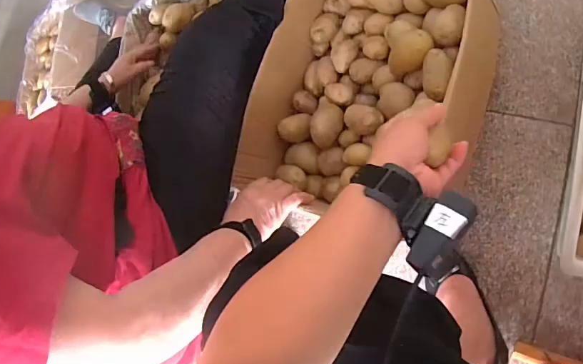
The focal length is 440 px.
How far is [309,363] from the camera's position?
31.0cm

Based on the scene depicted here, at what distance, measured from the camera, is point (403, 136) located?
37.5 centimetres

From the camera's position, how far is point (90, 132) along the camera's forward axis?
1.684 ft

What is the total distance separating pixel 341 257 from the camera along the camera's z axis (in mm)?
323

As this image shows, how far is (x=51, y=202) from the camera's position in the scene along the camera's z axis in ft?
1.33

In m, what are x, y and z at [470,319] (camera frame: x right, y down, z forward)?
(0.252, 0.194, 0.563)

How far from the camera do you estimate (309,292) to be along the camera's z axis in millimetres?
311

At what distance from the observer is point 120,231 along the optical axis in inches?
19.76

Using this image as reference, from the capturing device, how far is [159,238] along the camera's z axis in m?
0.52

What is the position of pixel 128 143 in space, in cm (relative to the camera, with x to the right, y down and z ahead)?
(-22.8, -6.2, 57.7)

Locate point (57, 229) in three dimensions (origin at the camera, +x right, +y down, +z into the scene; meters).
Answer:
(-0.237, 0.029, 0.393)

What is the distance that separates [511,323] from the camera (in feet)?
2.00
